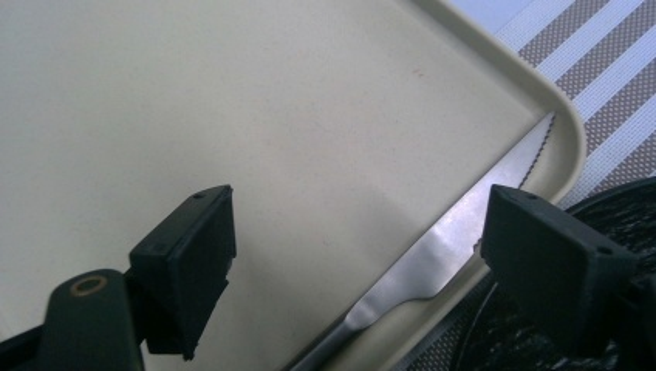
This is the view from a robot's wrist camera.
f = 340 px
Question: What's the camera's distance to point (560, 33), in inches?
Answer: 6.4

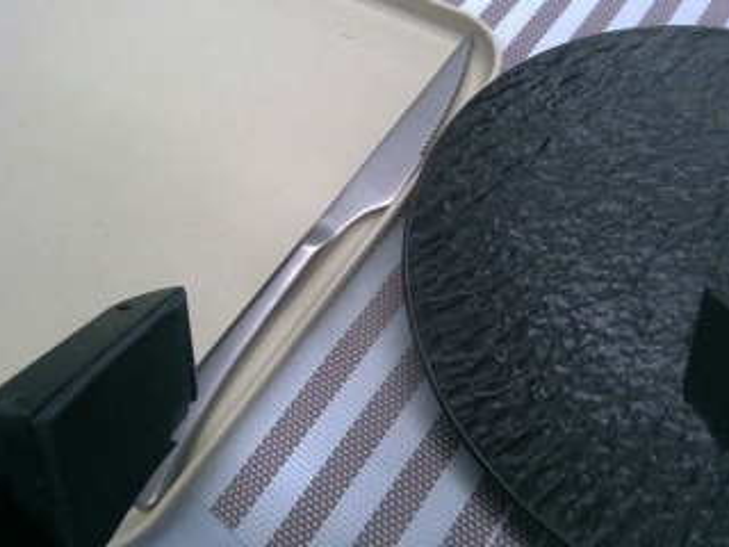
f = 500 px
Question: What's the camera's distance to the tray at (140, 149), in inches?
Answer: 9.3

